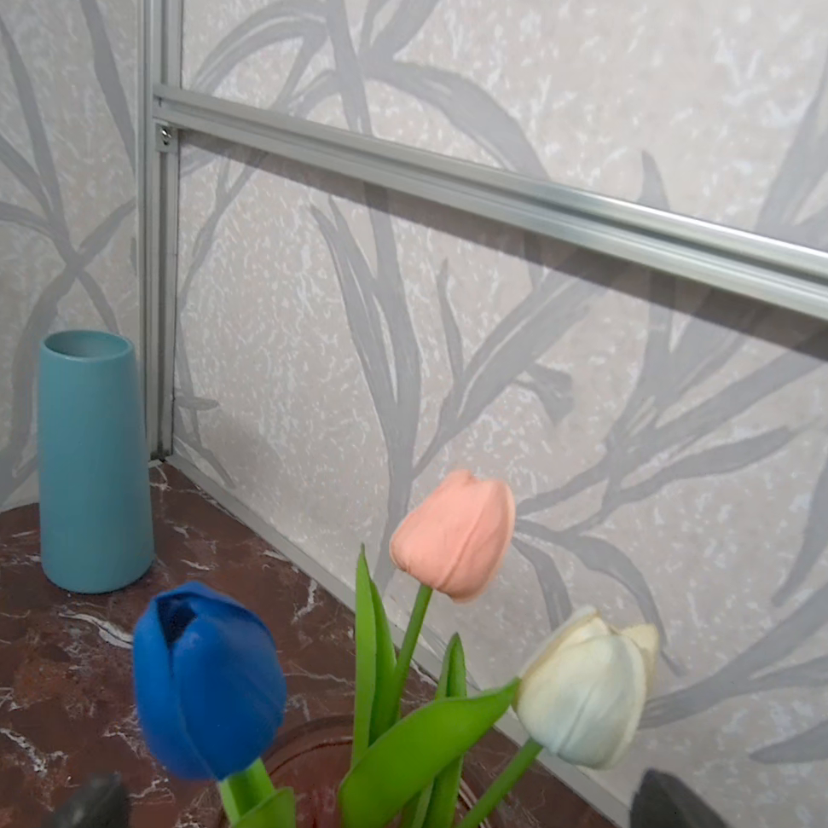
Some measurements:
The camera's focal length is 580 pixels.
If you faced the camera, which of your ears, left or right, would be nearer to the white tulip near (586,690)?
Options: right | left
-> left
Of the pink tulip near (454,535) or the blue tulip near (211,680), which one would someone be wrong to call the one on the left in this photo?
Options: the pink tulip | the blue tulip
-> the pink tulip
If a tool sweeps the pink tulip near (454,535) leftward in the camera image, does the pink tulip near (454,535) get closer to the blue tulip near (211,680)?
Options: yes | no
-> yes
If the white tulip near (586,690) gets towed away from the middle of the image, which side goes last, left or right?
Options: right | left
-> left
